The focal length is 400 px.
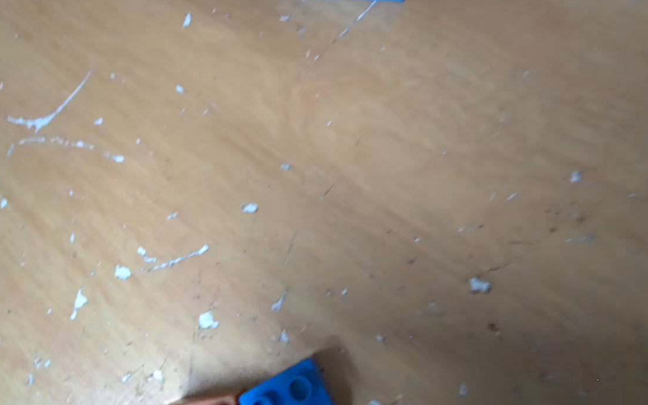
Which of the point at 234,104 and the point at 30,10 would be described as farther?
the point at 30,10

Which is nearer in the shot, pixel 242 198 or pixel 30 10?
pixel 242 198

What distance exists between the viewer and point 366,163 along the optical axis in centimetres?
18.8

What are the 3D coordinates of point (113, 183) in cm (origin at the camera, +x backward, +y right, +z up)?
(-19.2, -11.0, 0.9)

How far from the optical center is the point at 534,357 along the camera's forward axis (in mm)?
163

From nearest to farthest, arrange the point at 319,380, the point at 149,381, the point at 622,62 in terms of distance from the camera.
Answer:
the point at 319,380
the point at 149,381
the point at 622,62

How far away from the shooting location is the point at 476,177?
0.601ft

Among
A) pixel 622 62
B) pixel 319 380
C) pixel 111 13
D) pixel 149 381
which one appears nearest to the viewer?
pixel 319 380

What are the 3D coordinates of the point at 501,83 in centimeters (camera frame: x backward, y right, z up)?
(-19.4, 7.6, 4.8)

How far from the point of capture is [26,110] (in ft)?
0.678

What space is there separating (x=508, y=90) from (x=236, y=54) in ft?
0.425

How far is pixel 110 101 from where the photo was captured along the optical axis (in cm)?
20.5

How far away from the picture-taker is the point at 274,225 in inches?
7.17

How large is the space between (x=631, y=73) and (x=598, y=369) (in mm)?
116

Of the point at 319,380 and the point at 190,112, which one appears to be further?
the point at 190,112

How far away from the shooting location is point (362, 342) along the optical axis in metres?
0.167

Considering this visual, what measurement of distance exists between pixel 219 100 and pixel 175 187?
0.155 ft

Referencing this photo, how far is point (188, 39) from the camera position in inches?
8.31

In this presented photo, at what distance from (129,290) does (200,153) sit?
0.236 ft

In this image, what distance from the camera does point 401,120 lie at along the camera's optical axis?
0.630ft

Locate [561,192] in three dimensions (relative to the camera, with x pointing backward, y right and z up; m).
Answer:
(-0.180, 0.095, 0.003)

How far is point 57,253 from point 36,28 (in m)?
0.132

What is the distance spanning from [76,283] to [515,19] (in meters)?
0.240
